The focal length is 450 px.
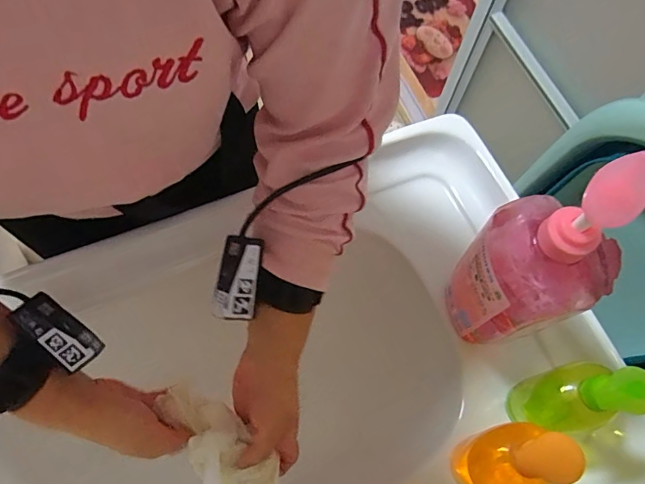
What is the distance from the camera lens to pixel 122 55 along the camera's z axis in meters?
0.258

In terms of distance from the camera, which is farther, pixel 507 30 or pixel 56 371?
pixel 507 30

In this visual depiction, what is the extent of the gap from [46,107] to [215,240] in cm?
38.5

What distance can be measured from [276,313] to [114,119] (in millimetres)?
197

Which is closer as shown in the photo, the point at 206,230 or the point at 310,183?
the point at 310,183

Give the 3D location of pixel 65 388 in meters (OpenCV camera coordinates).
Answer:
(-0.218, 0.126, 0.377)

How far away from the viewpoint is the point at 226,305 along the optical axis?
0.365 meters

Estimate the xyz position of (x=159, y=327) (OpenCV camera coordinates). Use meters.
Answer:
(-0.226, 0.120, 0.619)

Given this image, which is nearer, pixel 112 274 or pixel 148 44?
pixel 148 44

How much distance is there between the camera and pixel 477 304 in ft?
1.335

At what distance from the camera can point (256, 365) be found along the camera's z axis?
402 millimetres

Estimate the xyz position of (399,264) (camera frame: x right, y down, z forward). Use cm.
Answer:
(9.3, 2.9, 53.6)

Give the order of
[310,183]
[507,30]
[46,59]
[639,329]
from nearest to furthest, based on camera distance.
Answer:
[46,59]
[310,183]
[639,329]
[507,30]

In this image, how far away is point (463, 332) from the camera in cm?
46.3

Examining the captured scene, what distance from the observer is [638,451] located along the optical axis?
0.414 meters

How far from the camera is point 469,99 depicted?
1.121 metres

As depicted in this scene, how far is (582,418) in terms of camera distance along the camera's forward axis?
0.409m

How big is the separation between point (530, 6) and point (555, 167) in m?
0.315

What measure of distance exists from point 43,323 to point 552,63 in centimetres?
93.8

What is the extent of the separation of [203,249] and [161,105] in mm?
372

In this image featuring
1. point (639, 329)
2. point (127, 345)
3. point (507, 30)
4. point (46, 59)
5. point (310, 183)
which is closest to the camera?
point (46, 59)

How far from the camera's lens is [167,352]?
0.613m
